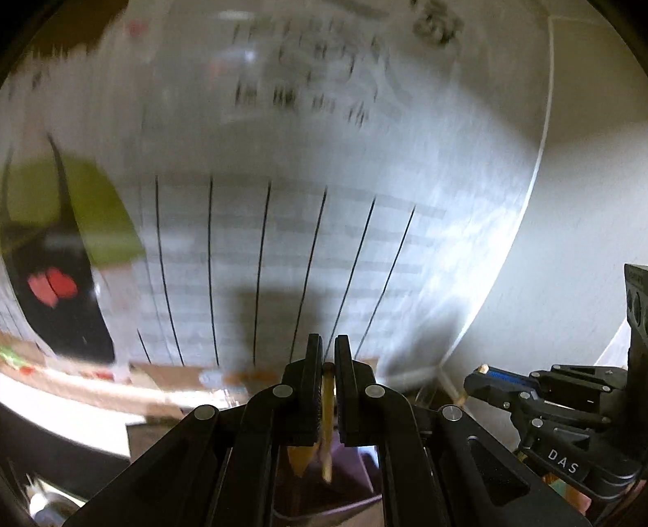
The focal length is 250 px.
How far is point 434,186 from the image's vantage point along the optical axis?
0.201 metres

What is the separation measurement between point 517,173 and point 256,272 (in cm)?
30.4

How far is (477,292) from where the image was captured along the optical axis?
304 millimetres

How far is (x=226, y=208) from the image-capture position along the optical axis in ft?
0.543

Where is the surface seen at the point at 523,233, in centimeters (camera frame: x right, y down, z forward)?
(26.1, -4.3, 25.4)

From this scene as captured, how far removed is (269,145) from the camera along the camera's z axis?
0.152 m

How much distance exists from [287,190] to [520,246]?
0.299m

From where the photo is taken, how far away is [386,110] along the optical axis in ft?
0.516

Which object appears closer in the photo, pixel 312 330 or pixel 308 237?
pixel 308 237

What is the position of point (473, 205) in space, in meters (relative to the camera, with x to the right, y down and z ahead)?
(0.155, -0.061, 0.224)

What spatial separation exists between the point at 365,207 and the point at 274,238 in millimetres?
75

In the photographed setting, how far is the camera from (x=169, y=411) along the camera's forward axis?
239 mm

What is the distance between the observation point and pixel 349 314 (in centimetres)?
25.2

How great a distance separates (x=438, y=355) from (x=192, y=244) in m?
0.379

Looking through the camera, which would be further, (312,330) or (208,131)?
(312,330)

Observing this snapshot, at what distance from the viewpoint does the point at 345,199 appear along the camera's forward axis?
0.187 metres

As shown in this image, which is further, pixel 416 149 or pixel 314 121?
pixel 416 149

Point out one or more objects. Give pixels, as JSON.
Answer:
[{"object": "wooden chopstick", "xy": [326, 412]}]
